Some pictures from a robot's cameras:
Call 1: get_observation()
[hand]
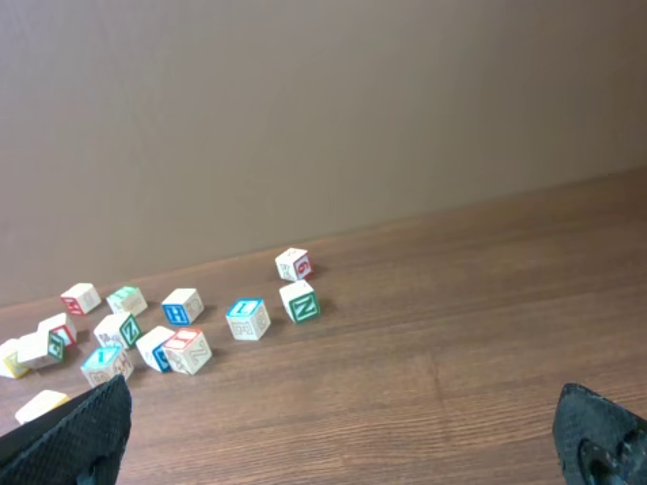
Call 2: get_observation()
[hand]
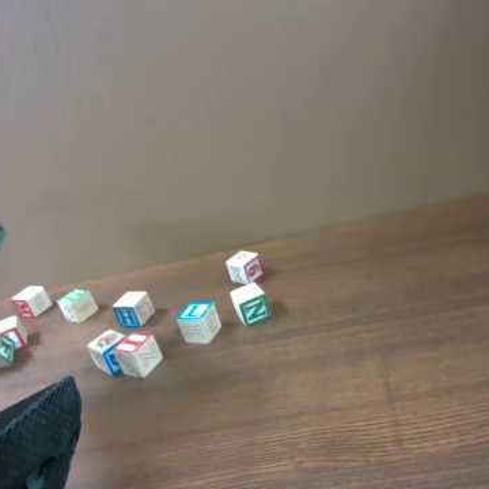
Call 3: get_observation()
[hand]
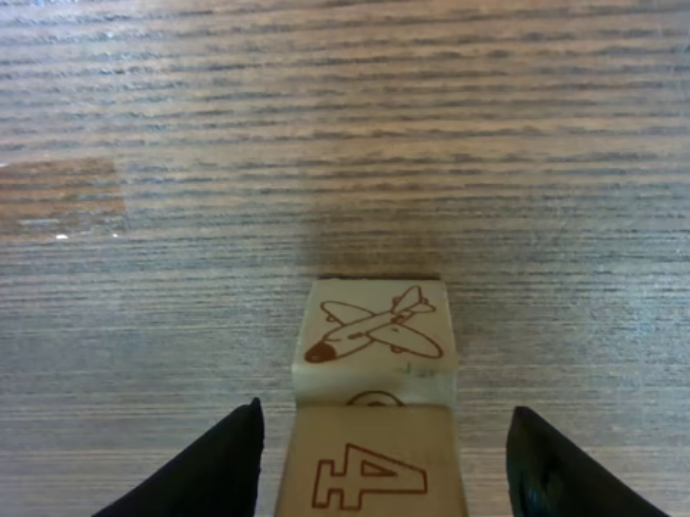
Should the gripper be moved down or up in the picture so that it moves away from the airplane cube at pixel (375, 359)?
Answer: Down
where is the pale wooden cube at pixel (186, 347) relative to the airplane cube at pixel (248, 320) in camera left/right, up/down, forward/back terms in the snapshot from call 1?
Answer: Left by 5.3 cm, down by 2.1 cm, back by 2.5 cm
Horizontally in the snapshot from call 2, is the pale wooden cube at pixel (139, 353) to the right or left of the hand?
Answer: Left
